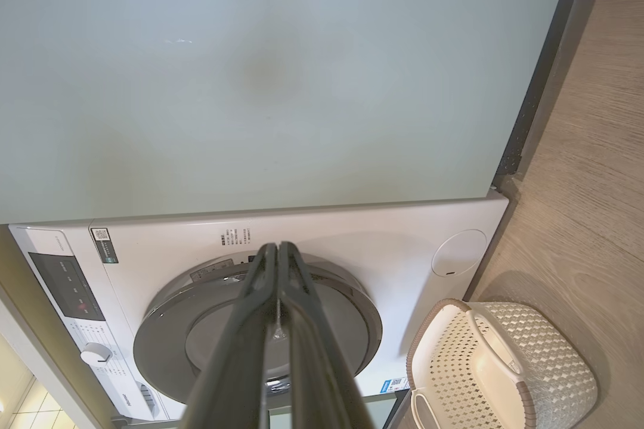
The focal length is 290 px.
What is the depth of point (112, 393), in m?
0.650
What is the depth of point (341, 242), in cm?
47.8
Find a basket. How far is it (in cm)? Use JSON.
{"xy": [544, 358], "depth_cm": 37.7}
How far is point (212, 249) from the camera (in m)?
0.451
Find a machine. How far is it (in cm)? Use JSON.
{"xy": [365, 238], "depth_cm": 48.0}
